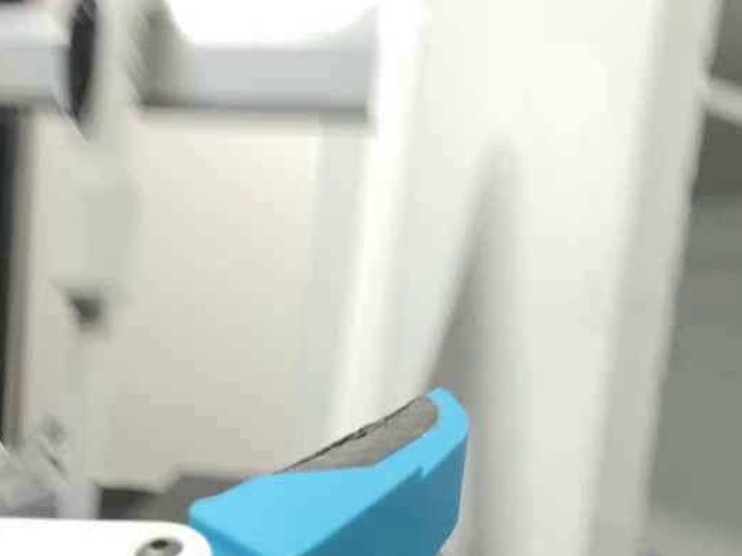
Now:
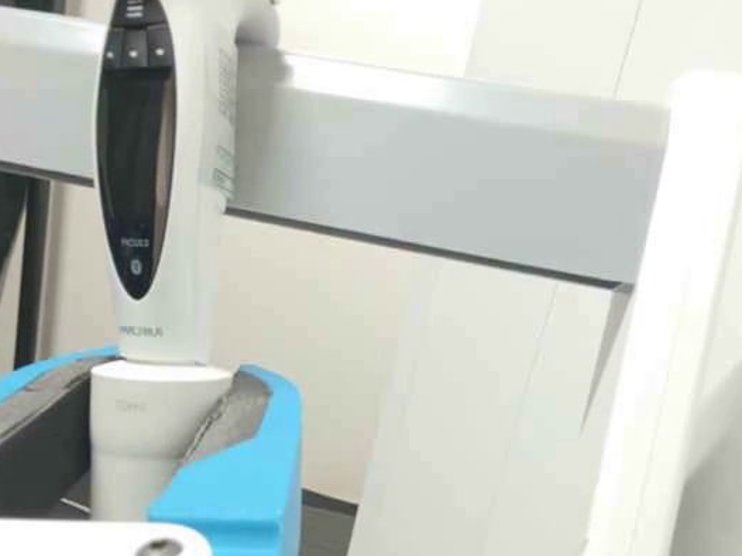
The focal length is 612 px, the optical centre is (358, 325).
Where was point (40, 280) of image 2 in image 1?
[11, 325]
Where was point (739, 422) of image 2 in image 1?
[484, 205]
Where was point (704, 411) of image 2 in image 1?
[469, 210]
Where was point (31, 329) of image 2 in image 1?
[5, 371]
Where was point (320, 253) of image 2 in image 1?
[264, 275]
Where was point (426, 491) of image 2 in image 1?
[337, 373]
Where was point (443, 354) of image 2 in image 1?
[339, 270]
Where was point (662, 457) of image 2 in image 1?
[393, 173]
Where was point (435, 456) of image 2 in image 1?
[340, 344]
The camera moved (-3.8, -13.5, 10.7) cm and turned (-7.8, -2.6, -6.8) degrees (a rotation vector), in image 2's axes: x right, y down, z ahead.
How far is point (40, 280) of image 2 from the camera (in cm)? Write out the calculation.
Match in image 1: (11, 325)
Lens distortion: small
Corrected for the turn = (11, 325) rotated by (7.8, 2.6, 6.8) degrees = (50, 203)
Shift in y = 203 - 280 = -77 px
Pixels from centre = 203 - 325 = -122 px
Depth = (focal length * move down - pixels from centre * move ahead) / shift = (612 * (-13.5) - (-122) * 10.7) / (-77) = (-8262 - (-1305.4)) / (-77) = -6956.6 / (-77) = 90.3 cm
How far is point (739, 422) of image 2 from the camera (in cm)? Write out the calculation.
Match in image 1: (484, 205)
Lens distortion: small
Corrected for the turn = (484, 205) rotated by (7.8, 2.6, 6.8) degrees = (537, 132)
Shift in y = 132 - 422 = -290 px
Pixels from centre = 132 - 325 = -193 px
Depth = (focal length * move down - pixels from centre * move ahead) / shift = (612 * (-13.5) - (-193) * 10.7) / (-290) = (-8262 - (-2065.1)) / (-290) = -6196.9 / (-290) = 21.4 cm
